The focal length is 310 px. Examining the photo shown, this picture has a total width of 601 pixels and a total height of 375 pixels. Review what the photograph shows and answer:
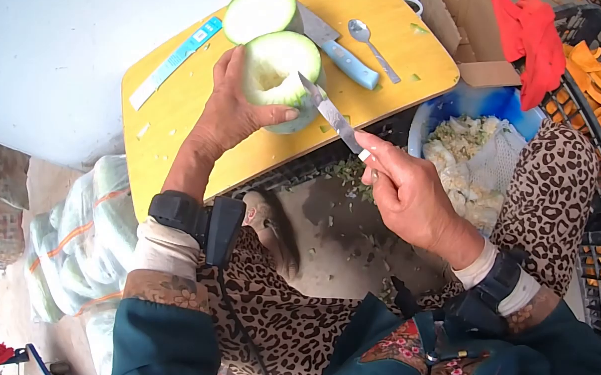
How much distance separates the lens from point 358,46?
1.507ft

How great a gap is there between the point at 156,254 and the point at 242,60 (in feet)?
0.795

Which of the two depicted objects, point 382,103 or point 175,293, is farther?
point 382,103

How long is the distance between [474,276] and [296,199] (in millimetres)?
522

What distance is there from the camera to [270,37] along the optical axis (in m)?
0.364

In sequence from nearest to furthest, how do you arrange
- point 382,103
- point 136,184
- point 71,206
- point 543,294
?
point 543,294 → point 382,103 → point 136,184 → point 71,206

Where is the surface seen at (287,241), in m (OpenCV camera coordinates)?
(-0.031, 0.127, 0.714)

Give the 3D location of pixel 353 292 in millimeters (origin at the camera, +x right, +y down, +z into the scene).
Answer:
(118, 238, 660)

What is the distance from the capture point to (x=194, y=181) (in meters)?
0.291

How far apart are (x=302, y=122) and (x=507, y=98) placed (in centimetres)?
53.0

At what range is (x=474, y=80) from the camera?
0.499 meters

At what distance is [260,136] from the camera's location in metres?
0.460

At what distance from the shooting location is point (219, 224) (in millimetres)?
291

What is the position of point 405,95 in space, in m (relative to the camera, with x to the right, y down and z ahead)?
(0.154, -0.139, 0.422)

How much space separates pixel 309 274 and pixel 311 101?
0.460 metres

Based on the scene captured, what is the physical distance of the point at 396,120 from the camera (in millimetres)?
592

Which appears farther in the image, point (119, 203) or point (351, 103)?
point (119, 203)

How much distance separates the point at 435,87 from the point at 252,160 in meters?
0.301

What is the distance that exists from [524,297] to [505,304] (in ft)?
0.073

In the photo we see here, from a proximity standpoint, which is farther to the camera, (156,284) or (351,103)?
(351,103)

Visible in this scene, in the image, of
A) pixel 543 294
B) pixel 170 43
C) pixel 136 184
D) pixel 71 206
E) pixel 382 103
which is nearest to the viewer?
pixel 543 294

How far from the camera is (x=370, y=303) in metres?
0.400

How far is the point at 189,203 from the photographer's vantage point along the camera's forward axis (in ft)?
0.922
